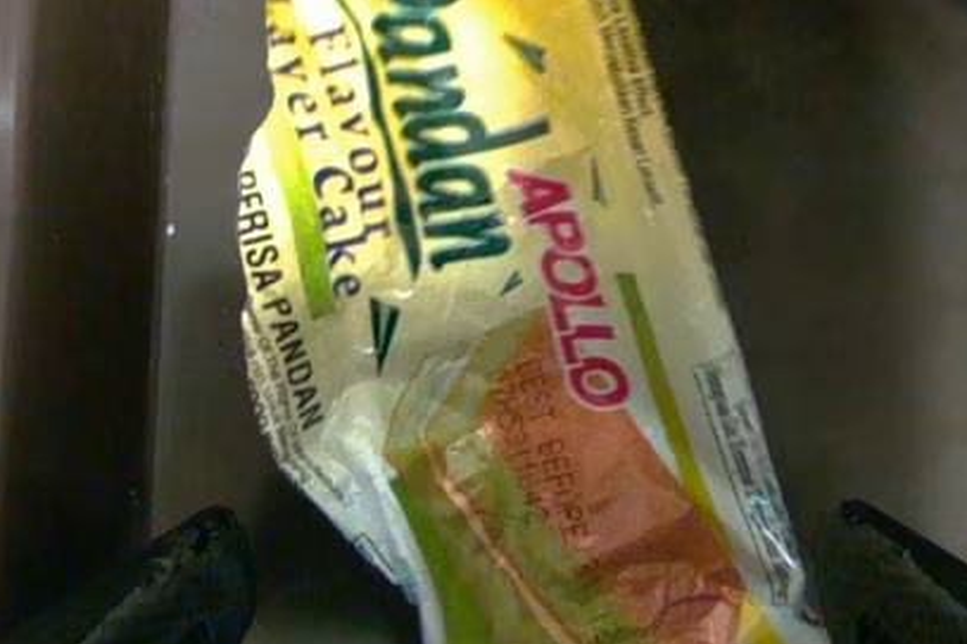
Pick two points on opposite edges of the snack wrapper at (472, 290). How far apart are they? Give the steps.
Actual span ≈ 5.2 cm
Edges: (248, 357), (694, 225)
Apparent span = √((694 - 248)² + (357 - 225)²) = 465 px
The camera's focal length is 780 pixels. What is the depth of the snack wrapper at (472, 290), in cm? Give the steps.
Depth = focal length · actual span / apparent span = 780 · 5.2 / 465 = 8.7 cm
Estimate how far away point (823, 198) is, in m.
0.108
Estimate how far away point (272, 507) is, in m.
0.101
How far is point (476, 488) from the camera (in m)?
0.083
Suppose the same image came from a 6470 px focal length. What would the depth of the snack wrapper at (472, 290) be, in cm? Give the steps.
Depth = focal length · actual span / apparent span = 6470 · 5.2 / 465 = 72.4 cm
